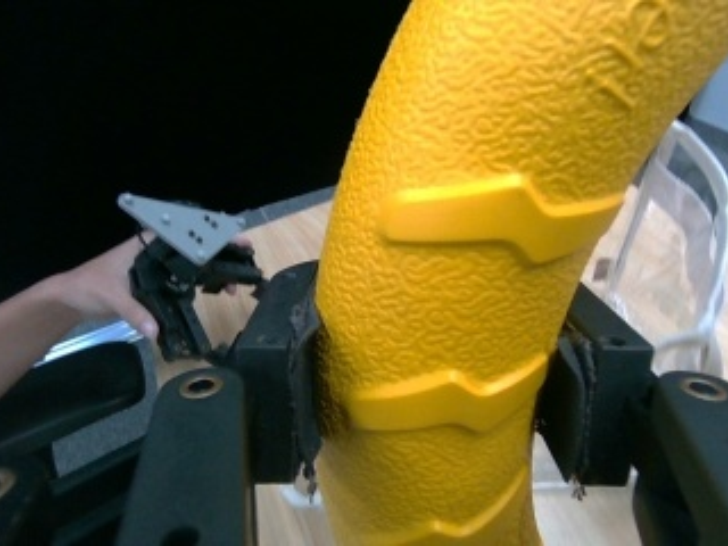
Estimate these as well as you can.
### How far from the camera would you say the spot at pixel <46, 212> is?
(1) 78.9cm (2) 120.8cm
(2) 120.8cm

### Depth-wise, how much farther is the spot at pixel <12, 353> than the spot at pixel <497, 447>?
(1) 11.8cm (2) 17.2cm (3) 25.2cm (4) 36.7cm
(4) 36.7cm

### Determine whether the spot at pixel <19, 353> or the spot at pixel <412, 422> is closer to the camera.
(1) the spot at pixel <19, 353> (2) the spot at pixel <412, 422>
(2) the spot at pixel <412, 422>

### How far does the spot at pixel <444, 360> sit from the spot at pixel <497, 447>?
1.9cm

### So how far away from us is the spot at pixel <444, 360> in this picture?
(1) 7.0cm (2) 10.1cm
(1) 7.0cm

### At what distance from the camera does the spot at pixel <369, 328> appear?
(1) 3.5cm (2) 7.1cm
(2) 7.1cm

